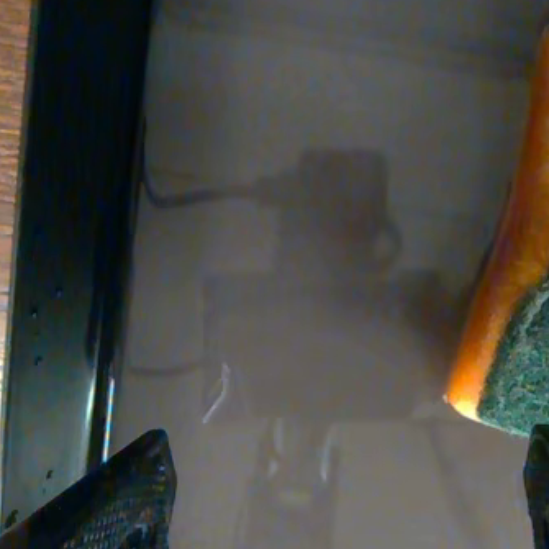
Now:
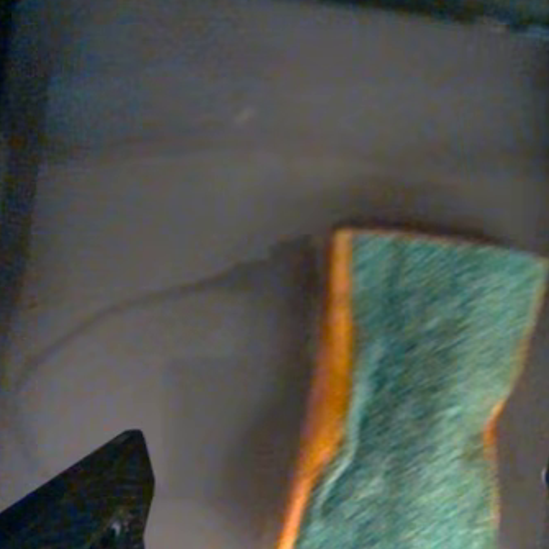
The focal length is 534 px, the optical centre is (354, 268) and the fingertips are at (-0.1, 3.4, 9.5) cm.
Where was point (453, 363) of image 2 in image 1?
out of view
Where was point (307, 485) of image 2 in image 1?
[509, 306]
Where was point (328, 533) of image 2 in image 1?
[534, 356]
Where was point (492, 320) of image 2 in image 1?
out of view
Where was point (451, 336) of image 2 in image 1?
out of view
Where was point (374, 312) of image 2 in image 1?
out of view
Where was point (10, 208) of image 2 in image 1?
out of view
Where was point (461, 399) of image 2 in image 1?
out of view
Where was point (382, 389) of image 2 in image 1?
out of view
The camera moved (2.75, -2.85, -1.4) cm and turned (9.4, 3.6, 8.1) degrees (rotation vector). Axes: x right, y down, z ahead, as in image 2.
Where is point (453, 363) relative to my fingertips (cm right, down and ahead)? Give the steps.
Same point in image 1: out of view, so can't triangulate
Depth ≈ 13.3 cm
Right of the camera = (x - centre x) · depth / focal length = (453 - 354) · 13.3 / 534 = 2.5 cm
Down from the camera = (y - centre y) · depth / focal length = (363 - 268) · 13.3 / 534 = 2.4 cm
From the fingertips = (right, down, depth) - fingertips = (2.5, 2.4, 13.3) - (-0.1, 3.4, 9.5) = (2.6, -1.0, 3.8) cm
Would closing now pinch that exact spot? no
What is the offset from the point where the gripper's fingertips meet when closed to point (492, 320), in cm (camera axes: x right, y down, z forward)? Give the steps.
Same point in image 1: out of view, so can't triangulate
Depth ≈ 13.5 cm
Right of the camera = (x - centre x) · depth / focal length = (492 - 354) · 13.5 / 534 = 3.5 cm
Down from the camera = (y - centre y) · depth / focal length = (320 - 268) · 13.5 / 534 = 1.3 cm
From the fingertips = (right, down, depth) - fingertips = (3.5, 1.3, 13.5) - (-0.1, 3.4, 9.5) = (3.6, -2.1, 4.0) cm
Would closing now pinch that exact spot? no
